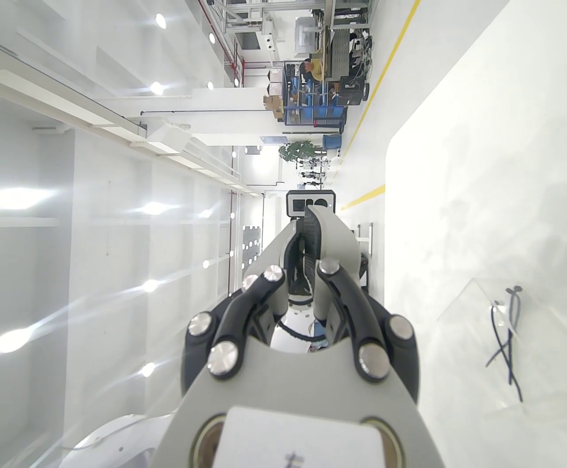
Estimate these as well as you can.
**Question:** Which one's nearer, pixel (493,75) or pixel (261,153)?
**Answer:** Between pixel (493,75) and pixel (261,153), the one closer to the camera is pixel (493,75).

**Question:** Pixel (277,382) vs pixel (165,178): is the first one farther from the camera?
**Answer:** Nope

**Question:** Pixel (242,67) and pixel (355,95): distance? Round it.
**Answer:** Straight-line distance, pixel (242,67) to pixel (355,95): 16 ft.

**Question:** Let me know the depth of pixel (355,95). Round it.
**Answer:** From the viewpoint of this photo, pixel (355,95) is 11 ft away.

**Question:** How far from the camera would you say pixel (370,282) is? Round it.
**Answer:** By my estimate, pixel (370,282) is 9 ft from the camera.

**Question:** depth of pixel (242,67)
Round it.
**Answer:** The depth of pixel (242,67) is 20 ft.

